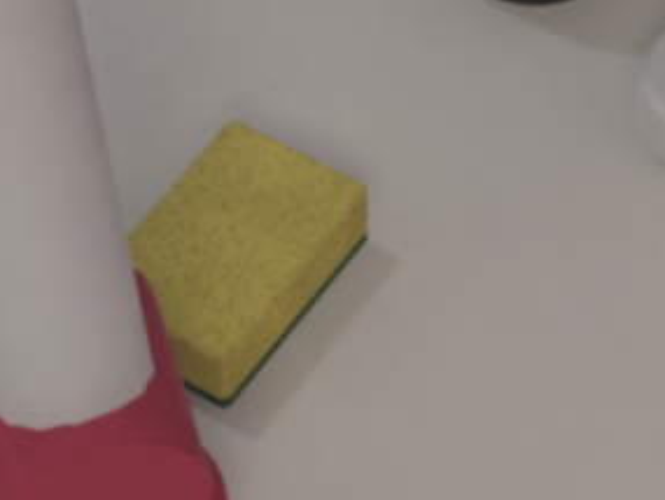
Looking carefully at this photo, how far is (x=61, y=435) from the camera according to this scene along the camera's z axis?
1.070 metres

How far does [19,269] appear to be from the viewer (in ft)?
3.270

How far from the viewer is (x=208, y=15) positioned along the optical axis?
1381 mm

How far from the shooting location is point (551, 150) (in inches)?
52.28

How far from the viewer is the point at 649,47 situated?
4.336 feet
